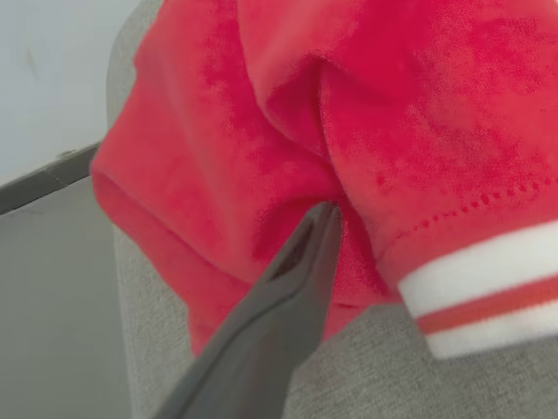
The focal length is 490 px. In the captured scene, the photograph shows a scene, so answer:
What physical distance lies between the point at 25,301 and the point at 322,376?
2.265 ft

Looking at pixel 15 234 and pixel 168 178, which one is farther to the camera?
pixel 15 234

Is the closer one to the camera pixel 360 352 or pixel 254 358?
pixel 254 358

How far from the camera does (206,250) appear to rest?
146 mm

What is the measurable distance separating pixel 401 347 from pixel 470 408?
0.032 meters

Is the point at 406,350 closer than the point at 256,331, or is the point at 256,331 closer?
the point at 256,331

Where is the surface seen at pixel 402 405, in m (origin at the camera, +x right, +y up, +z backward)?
(0.041, -0.068, -0.163)

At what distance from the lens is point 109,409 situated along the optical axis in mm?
643

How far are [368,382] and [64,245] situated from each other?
71.0cm

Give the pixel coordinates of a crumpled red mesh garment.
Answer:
[422,71]

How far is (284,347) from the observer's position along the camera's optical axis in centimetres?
8.5

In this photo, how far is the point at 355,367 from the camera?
0.178m

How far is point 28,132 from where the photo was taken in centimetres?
75.7

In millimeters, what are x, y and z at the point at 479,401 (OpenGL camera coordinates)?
(65, -64, -151)

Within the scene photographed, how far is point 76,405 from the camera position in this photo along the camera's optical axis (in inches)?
26.07

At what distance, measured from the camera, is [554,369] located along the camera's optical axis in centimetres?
14.5

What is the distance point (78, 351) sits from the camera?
70.2 centimetres
